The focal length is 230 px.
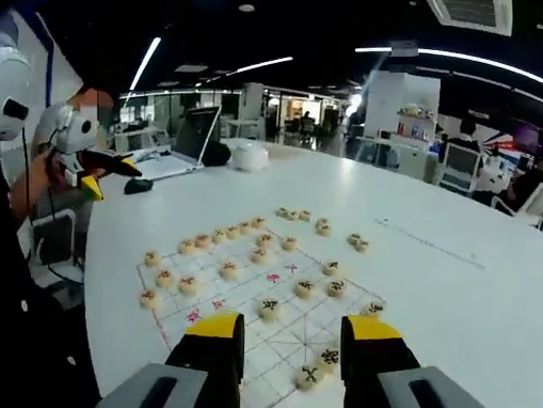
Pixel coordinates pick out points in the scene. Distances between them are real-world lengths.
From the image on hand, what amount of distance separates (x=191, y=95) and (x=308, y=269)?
669.0 centimetres

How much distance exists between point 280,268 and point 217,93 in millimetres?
6682

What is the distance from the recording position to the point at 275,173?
82.2cm

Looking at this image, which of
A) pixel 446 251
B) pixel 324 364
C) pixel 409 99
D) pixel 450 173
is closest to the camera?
pixel 324 364

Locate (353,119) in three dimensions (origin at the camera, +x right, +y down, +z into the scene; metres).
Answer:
(2.085, -2.225, 5.274)

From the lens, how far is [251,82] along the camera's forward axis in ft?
18.728

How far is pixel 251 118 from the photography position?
6.067m

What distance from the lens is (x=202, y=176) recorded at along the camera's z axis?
0.766m

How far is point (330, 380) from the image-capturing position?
0.158 m

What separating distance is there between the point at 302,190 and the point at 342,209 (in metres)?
0.157

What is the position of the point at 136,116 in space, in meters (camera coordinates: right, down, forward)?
(-3.825, -2.420, 5.129)

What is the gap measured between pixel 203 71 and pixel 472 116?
7.226 meters

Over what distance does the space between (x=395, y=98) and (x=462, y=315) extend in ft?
17.876

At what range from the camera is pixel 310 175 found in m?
0.819

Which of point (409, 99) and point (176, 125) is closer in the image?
point (409, 99)

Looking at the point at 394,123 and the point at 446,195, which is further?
the point at 394,123

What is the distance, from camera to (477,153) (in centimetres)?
161.0

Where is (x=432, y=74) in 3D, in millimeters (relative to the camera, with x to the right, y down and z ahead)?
(3534, -3014, 3484)

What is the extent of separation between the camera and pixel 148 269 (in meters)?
0.301

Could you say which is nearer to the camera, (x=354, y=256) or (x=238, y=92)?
(x=354, y=256)

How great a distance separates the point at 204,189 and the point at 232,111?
6206 mm

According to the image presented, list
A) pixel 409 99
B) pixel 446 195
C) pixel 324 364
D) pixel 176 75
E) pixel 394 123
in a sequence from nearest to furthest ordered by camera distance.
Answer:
pixel 324 364
pixel 446 195
pixel 409 99
pixel 394 123
pixel 176 75

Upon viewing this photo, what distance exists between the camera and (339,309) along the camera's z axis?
0.811 ft
